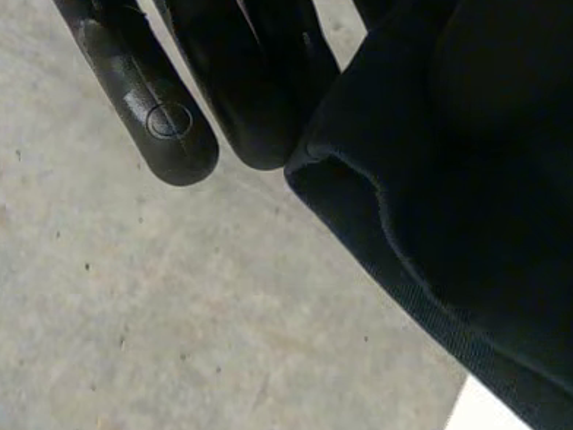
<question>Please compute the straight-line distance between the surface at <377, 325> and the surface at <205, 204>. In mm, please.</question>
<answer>176 millimeters.</answer>
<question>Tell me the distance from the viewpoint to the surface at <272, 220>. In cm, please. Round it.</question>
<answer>49 centimeters.</answer>
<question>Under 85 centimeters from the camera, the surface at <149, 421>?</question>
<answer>Yes.</answer>
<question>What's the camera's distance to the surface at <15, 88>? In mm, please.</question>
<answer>511 millimeters.</answer>
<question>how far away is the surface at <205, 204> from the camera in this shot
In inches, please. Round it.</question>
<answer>19 inches.</answer>
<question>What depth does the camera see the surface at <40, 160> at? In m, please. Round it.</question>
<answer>0.50 meters.</answer>
